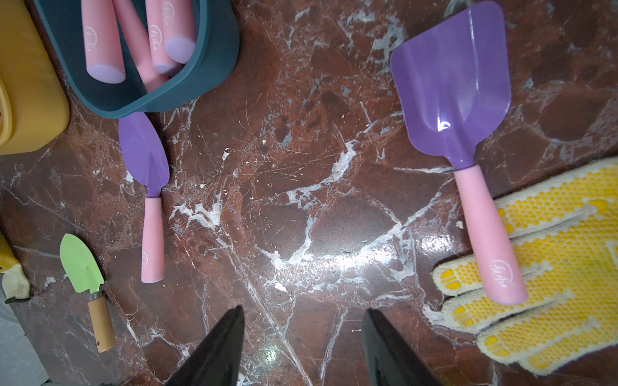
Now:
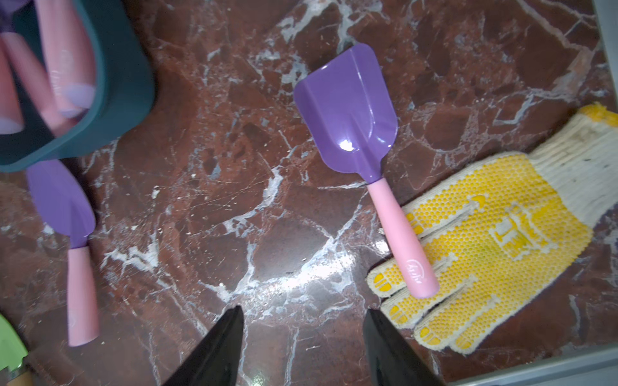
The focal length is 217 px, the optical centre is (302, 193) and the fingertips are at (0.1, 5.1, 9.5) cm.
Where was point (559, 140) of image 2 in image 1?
out of view
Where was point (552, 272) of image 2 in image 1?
out of view
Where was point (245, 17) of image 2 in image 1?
out of view
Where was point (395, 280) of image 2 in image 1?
[466, 280]
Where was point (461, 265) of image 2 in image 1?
[555, 276]
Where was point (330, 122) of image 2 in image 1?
[425, 95]
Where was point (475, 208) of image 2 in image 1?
[592, 214]
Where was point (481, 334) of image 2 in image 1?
[564, 358]
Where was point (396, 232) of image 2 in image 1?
[484, 227]
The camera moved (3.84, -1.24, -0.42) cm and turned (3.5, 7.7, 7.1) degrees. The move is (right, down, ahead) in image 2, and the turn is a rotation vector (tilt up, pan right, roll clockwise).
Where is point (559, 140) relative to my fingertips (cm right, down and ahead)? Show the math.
In image 1: out of view, so can't triangulate
Depth by eye: about 17.1 cm
Right of the camera: about 20.3 cm
Down from the camera: about -4.0 cm
Offset = (right, down, depth) - fingertips = (20.3, -4.0, 17.1) - (0.1, 5.1, 9.5) = (20.2, -9.1, 7.6) cm
Is that point where the fingertips would close? no
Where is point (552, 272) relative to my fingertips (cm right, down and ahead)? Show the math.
In image 1: out of view, so can't triangulate
Depth by eye: about 19.2 cm
Right of the camera: about 22.2 cm
Down from the camera: about 6.5 cm
Offset = (right, down, depth) - fingertips = (22.2, 6.5, 19.2) - (0.1, 5.1, 9.5) = (22.1, 1.4, 9.7) cm
Is that point where the fingertips would close? no
